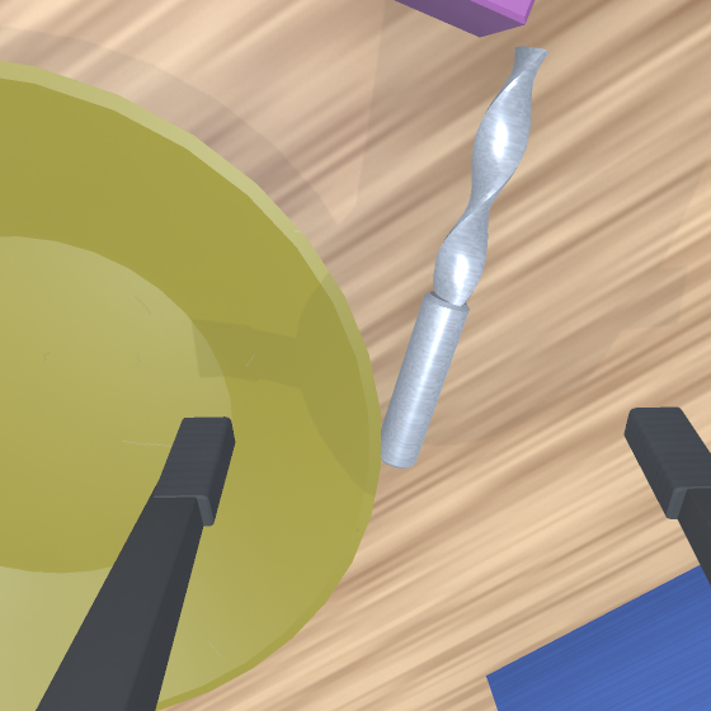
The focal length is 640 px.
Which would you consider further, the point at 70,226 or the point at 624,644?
the point at 624,644

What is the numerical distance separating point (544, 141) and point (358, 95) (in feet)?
0.15

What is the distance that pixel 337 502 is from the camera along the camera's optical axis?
166 millimetres

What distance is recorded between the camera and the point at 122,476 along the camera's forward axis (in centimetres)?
17.5

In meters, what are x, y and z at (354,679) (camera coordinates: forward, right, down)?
(0.218, 0.000, 0.111)

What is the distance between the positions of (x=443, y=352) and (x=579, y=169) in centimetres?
5.7

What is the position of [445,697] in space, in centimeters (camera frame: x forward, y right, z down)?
(22.6, 3.2, 12.1)

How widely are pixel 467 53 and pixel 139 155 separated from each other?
0.08m

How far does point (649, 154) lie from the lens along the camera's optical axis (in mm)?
159

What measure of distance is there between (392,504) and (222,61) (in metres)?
0.13

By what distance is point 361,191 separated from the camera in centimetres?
15.6

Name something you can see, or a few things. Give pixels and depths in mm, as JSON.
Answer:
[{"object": "plate", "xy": [149, 343], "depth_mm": 161}]

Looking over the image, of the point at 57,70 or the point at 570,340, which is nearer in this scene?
the point at 57,70

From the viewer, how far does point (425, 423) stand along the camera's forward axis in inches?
6.69

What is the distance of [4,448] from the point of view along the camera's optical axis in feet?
0.55

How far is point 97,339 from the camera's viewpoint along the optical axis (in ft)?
0.52

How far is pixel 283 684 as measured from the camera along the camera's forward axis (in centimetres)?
21.6
